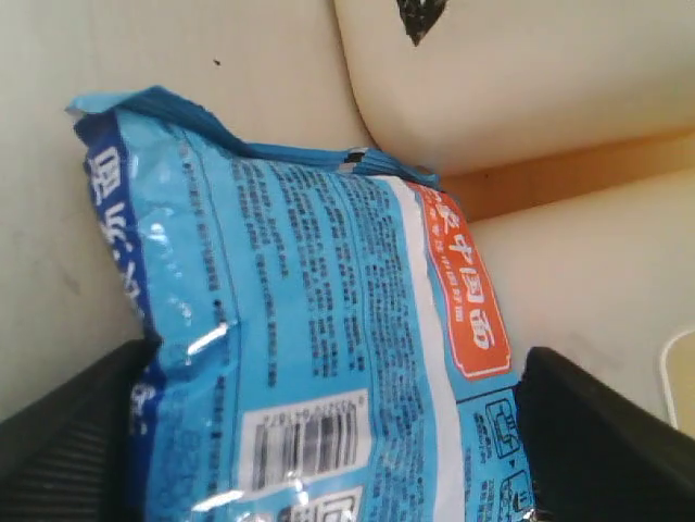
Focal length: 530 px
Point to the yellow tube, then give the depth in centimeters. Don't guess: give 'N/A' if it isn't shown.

N/A

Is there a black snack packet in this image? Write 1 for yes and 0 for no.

0

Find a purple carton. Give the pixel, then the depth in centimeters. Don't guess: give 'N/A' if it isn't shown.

N/A

Where in the image do you see the packet, and how far from the camera (in centimeters)? Don't guess: give 'N/A' if it isn't shown.

(327, 315), 12.1 cm

